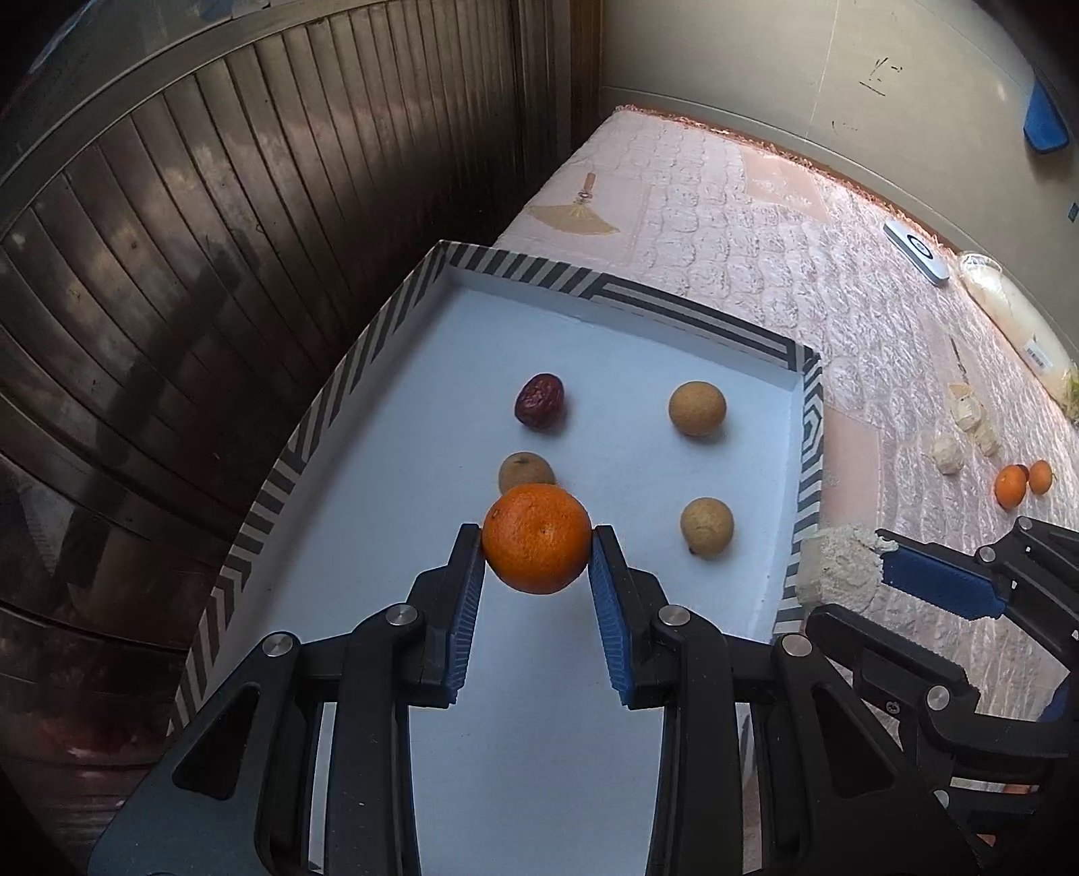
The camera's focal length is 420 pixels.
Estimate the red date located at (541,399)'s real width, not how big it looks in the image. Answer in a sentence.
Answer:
Measured across, the red date located at (541,399) comes to 2.1cm.
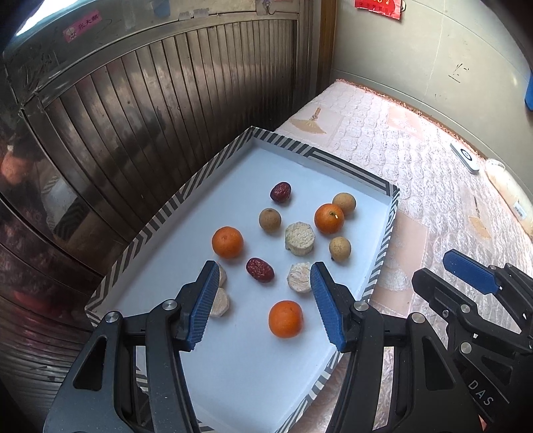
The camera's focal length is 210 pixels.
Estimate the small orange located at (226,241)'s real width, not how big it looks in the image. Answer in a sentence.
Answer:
Measured across, the small orange located at (226,241) comes to 3.1cm.
